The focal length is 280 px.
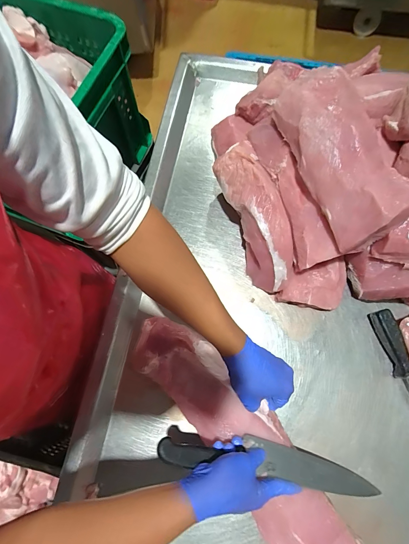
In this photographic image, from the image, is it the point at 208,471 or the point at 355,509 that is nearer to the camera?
the point at 208,471

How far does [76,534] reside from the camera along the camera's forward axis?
0.260m

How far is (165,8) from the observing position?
207.2cm

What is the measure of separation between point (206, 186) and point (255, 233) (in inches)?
7.31

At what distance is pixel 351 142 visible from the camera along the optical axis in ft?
1.392

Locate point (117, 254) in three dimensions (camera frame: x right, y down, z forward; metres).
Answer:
(-0.102, -0.020, 0.331)

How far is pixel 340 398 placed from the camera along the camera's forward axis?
1.559 ft

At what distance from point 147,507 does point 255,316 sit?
0.331m

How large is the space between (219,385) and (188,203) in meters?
0.367

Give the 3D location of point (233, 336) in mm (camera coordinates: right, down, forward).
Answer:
(39, 85, 354)

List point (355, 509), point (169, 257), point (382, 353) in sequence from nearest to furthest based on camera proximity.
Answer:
1. point (169, 257)
2. point (355, 509)
3. point (382, 353)

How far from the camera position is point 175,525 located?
11.31 inches

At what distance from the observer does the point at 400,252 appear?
1.398 ft

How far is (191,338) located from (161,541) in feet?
0.829

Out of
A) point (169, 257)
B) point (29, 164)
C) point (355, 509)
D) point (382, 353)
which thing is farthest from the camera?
point (382, 353)

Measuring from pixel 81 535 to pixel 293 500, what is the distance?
0.992 ft

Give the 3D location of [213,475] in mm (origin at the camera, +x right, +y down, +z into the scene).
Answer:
(11, 253, 328)

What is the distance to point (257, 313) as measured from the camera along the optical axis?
0.524m

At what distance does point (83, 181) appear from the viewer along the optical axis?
0.249 meters

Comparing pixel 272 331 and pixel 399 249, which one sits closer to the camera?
pixel 399 249

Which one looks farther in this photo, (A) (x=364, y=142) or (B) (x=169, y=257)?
(A) (x=364, y=142)

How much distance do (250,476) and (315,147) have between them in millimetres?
486

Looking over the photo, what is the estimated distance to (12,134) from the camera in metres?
0.199
